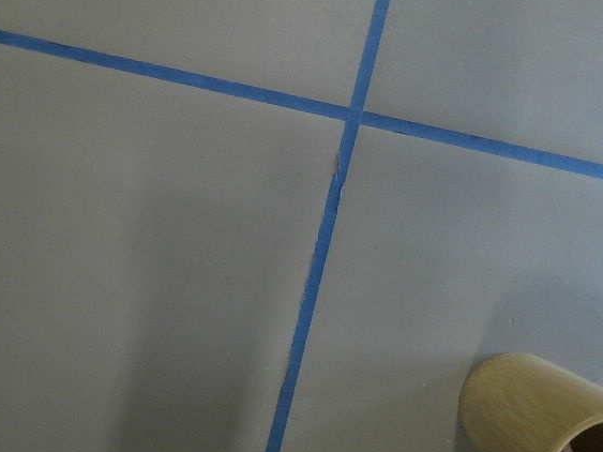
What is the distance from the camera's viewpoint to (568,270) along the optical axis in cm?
35.8

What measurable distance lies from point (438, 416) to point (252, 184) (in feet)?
0.709

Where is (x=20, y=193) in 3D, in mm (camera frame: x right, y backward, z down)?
(-213, -373, -25)

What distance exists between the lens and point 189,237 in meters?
0.368

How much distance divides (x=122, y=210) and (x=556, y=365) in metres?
0.326

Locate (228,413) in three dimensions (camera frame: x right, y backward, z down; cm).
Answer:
(-5.4, -36.2, 13.8)

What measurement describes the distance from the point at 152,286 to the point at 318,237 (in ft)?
0.423

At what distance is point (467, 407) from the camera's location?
338 mm

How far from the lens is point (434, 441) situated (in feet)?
1.170

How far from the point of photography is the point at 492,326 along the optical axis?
1.175 feet

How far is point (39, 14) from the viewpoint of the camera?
14.86 inches

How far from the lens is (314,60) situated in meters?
0.369

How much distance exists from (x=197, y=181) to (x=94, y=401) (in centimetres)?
18.1

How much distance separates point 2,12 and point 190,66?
153mm

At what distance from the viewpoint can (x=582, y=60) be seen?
0.363m

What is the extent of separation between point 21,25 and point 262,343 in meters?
0.304

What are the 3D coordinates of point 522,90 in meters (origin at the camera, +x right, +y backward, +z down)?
(0.161, -0.363, -0.099)

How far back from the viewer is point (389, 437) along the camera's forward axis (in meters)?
0.358
